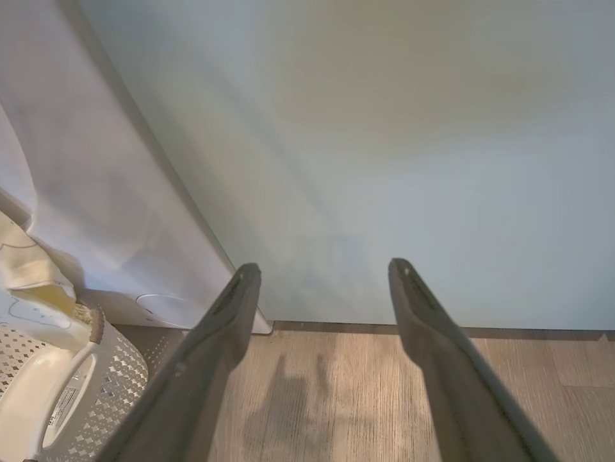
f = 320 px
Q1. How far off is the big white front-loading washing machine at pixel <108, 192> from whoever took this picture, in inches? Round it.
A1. Roughly 10 inches.

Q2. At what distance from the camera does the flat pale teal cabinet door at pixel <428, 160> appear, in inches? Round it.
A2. Depth: 7 inches.

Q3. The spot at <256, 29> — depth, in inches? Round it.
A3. Looks like 6 inches.

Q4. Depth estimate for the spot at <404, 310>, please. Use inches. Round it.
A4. The depth is 3 inches.

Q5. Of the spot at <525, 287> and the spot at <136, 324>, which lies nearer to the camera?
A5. The spot at <525, 287> is closer to the camera.

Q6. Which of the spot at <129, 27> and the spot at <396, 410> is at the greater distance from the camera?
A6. The spot at <396, 410> is further away.

